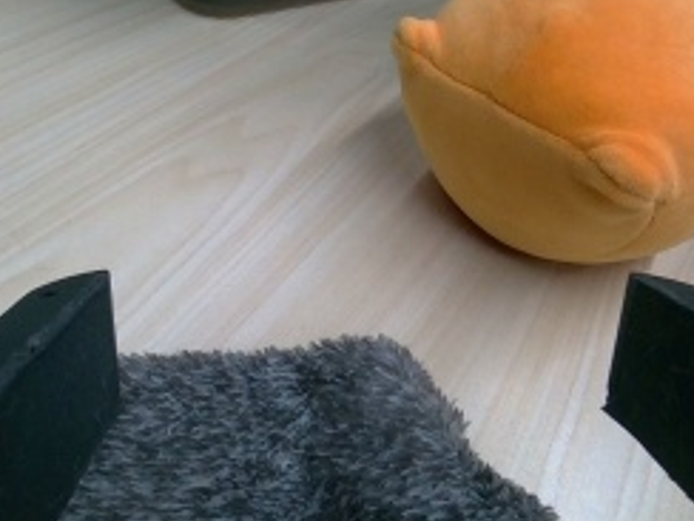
Where along the depth axis is the spot at (285, 152), counting from the camera? Answer in a sentence.
Looking through the camera, the spot at (285, 152) is about 10.6 inches away.
Give the 3D distance separating the spot at (226, 195) and the spot at (63, 334). Answer in a sentence.
The spot at (226, 195) and the spot at (63, 334) are 6.9 inches apart.
In this picture, how far from the camera is the spot at (63, 334)? Answer in a sentence.
The spot at (63, 334) lies at roughly 3.0 inches from the camera.
I need to know which of the spot at (538, 362) and the spot at (66, 351) is farther from the camera. Answer in a sentence.
In terms of distance to the camera, between the spot at (538, 362) and the spot at (66, 351) the larger belongs to the spot at (538, 362).
Given the spot at (226, 195) and the spot at (226, 314), return the one farther from the camera. Answer in a sentence.
Seen from the camera, of the spot at (226, 195) and the spot at (226, 314) the further one is the spot at (226, 195).
How far away does the spot at (24, 288) sit from the point where this was shot? Tell me briefly.
The camera depth at the spot at (24, 288) is 7.8 inches.
What is the Euclidean distance between the spot at (538, 362) and the spot at (66, 351)? Answer in a sentence.
The segment joining the spot at (538, 362) and the spot at (66, 351) has a length of 7.0 inches.
How far off is the spot at (24, 288) from the spot at (285, 152)? Answer in a sentence.
The distance from the spot at (285, 152) to the spot at (24, 288) is 4.8 inches.
